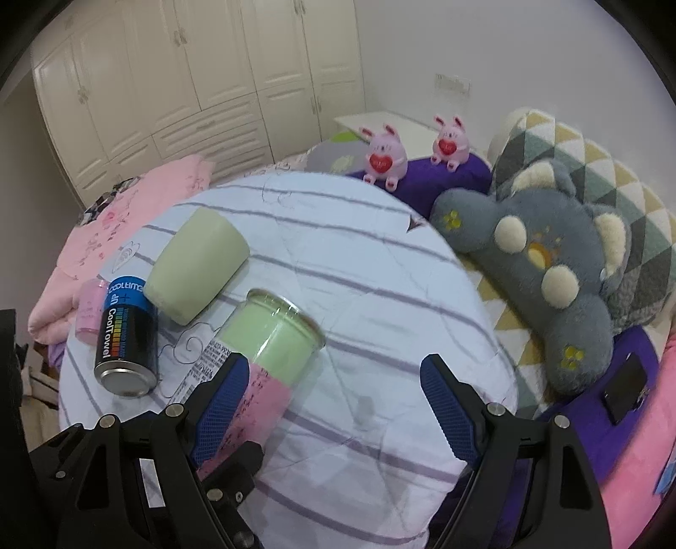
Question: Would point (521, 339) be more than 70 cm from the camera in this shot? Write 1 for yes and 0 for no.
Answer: 0

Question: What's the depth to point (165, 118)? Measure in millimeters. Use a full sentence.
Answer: Point (165, 118) is at a depth of 1137 mm.

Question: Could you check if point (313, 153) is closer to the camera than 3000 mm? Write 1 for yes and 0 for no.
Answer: 1

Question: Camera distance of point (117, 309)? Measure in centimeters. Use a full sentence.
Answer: The camera is separated from point (117, 309) by 17.4 cm.

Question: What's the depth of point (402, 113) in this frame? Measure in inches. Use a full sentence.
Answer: Point (402, 113) is at a depth of 49.2 in.

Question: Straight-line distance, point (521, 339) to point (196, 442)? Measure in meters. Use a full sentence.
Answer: Going straight from point (521, 339) to point (196, 442) covers 0.636 m.

